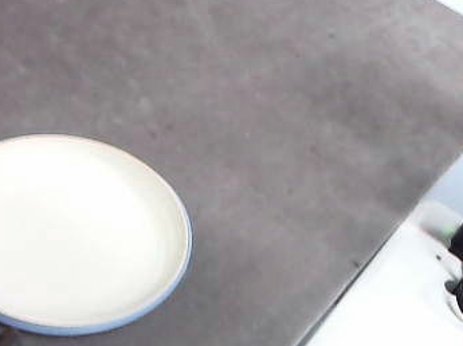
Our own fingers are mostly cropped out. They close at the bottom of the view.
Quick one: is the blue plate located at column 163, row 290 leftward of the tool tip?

yes

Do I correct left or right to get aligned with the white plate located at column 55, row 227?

The white plate located at column 55, row 227 is positioned to the gripper's left.

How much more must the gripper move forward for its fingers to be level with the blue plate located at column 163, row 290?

The forward offset of the blue plate located at column 163, row 290 from the gripper's fingertips along the approach axis is 34.2 cm.

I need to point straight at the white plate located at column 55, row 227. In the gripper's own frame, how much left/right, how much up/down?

The in-plane displacement from the gripper axis to the white plate located at column 55, row 227 amounts to 17.1 cm left and 13.9 cm down.

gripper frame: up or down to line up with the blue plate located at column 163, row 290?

In the gripper's own frame, the vertical direction toward the blue plate located at column 163, row 290 is down.

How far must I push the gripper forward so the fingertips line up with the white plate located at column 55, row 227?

The along-axis distance from the fingertips to the white plate located at column 55, row 227 works out to 38.4 cm.

